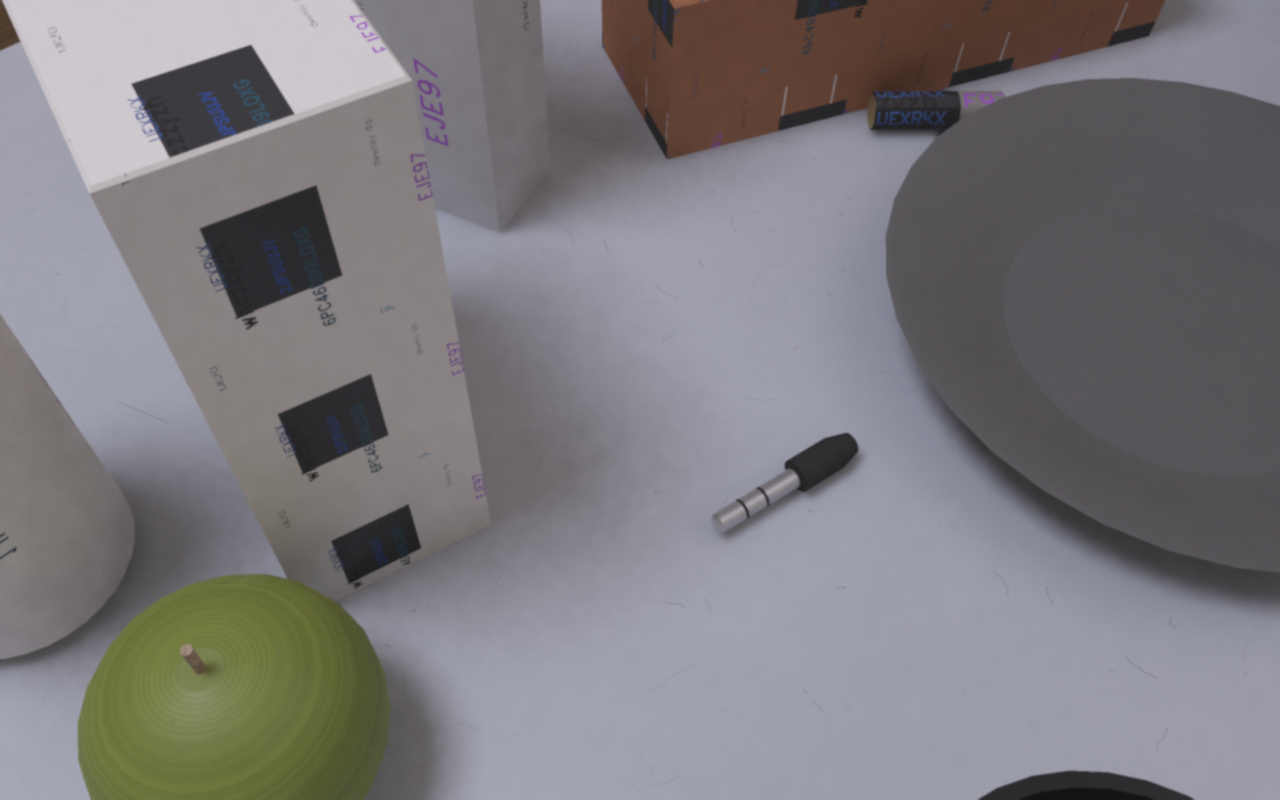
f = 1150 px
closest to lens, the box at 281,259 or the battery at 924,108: the box
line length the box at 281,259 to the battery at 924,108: 0.29 m
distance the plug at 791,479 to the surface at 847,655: 0.05 m
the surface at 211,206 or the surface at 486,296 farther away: the surface at 486,296
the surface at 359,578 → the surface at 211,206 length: 0.15 m
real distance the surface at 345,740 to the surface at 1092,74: 0.39 m
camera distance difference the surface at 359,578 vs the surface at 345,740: 0.07 m
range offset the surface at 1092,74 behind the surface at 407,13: 0.12 m
